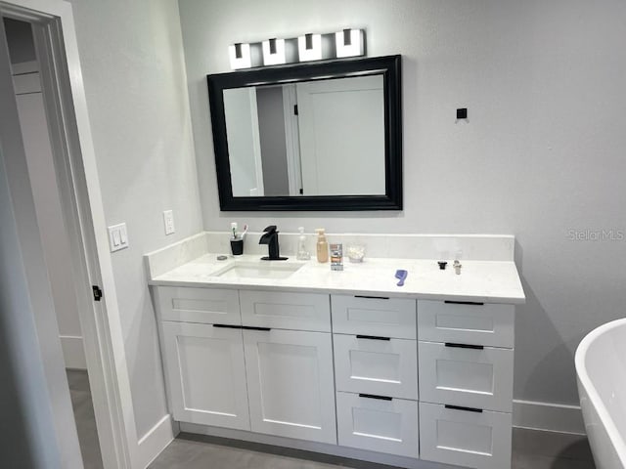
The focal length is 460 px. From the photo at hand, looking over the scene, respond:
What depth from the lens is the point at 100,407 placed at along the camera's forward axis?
208 cm

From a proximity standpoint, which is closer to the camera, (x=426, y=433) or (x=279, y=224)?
(x=426, y=433)

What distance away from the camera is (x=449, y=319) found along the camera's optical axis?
6.28 ft

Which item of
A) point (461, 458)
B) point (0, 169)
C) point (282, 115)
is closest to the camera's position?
point (0, 169)

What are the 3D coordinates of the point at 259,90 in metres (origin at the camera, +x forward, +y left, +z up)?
(2.51, 0.29, 0.79)

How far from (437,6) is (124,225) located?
180 centimetres

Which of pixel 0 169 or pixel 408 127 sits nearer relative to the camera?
pixel 0 169

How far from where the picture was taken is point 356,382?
2086 millimetres

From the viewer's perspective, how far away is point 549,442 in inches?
90.7

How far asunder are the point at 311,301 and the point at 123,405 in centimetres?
99

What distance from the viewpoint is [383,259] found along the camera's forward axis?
2479 mm

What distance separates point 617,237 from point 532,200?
42cm

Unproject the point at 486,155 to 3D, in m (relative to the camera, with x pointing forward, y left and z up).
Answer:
(2.24, -0.85, 0.39)

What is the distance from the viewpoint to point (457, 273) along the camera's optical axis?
7.06 feet

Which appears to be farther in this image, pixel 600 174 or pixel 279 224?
pixel 279 224

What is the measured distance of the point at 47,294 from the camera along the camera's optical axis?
1.76 ft

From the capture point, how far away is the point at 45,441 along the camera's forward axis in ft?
1.72

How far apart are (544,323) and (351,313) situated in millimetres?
1059

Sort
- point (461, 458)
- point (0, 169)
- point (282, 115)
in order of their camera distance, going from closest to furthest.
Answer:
point (0, 169), point (461, 458), point (282, 115)

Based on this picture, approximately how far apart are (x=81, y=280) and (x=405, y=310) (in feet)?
4.59

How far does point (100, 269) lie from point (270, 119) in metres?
1.18

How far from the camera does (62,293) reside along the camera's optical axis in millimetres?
3184

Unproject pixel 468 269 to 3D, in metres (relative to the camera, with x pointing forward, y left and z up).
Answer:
(2.22, -0.75, -0.17)
